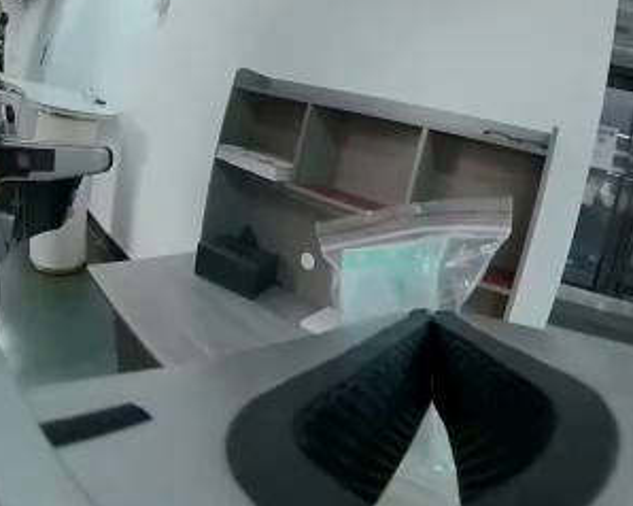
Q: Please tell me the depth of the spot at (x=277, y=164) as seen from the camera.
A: 80.4 cm
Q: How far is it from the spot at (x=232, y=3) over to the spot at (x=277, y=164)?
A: 83.3 cm
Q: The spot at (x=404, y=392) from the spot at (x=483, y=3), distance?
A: 85.7 cm
